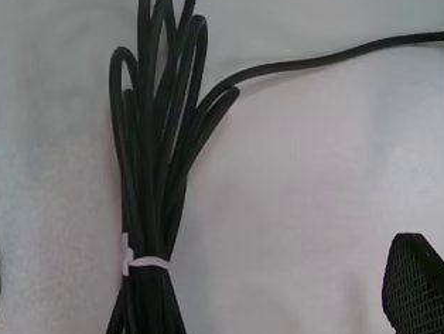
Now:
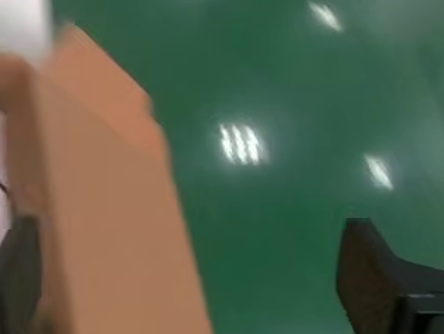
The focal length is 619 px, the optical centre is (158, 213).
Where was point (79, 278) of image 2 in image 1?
out of view
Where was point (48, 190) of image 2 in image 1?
out of view
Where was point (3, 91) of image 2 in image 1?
out of view
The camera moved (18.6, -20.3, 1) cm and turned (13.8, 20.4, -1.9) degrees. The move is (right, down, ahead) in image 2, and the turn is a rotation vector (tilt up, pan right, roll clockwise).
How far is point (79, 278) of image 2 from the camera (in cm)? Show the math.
Same point in image 1: out of view, so can't triangulate
Depth by eye ~ 33.6 cm
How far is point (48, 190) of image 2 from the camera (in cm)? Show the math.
Same point in image 1: out of view, so can't triangulate
Depth by eye ~ 34.9 cm
